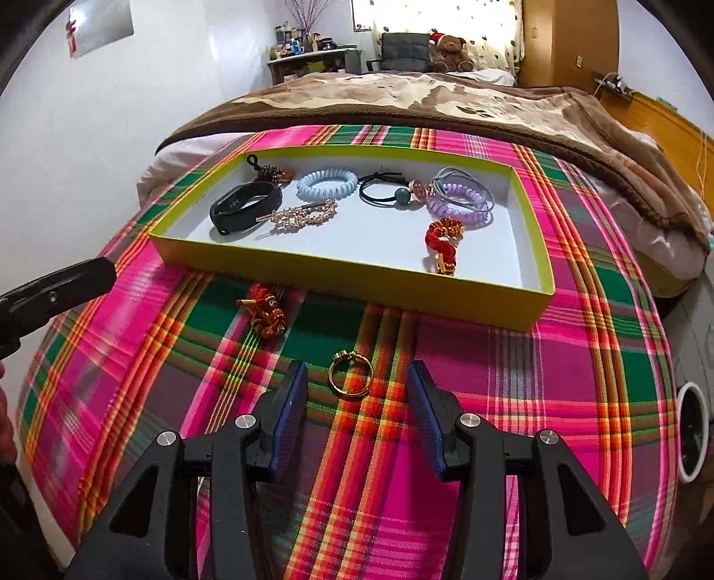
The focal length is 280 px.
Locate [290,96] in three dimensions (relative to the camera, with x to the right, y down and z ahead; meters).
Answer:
(-0.219, -0.689, 0.727)

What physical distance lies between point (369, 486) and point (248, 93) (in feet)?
7.995

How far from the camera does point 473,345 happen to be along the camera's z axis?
0.132m

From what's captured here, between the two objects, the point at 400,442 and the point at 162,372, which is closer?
the point at 400,442

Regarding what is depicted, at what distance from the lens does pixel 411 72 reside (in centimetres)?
125.8

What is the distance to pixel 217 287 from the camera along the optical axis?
0.562ft

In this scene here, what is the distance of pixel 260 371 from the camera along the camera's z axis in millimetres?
132

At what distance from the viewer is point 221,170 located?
0.236m

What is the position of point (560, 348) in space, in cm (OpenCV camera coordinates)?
(11.7, 2.8, 12.2)

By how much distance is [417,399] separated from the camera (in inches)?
3.82

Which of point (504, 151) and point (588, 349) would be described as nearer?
point (588, 349)

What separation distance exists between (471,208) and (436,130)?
0.777ft

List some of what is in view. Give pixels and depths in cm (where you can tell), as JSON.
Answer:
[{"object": "gold ring", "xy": [350, 373]}, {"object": "blue coil hair tie", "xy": [327, 184]}, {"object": "gold hair clip", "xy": [304, 217], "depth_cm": 20.4}, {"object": "yellow-green tray", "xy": [357, 275], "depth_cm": 13.3}, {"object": "purple coil tie", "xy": [455, 213]}, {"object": "black band", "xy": [246, 208]}]

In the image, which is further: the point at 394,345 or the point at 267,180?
the point at 267,180

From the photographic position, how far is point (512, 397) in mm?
112

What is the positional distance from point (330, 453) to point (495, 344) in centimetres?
9.8

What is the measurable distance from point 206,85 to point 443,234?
2.009m

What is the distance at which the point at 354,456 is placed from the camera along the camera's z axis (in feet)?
0.339
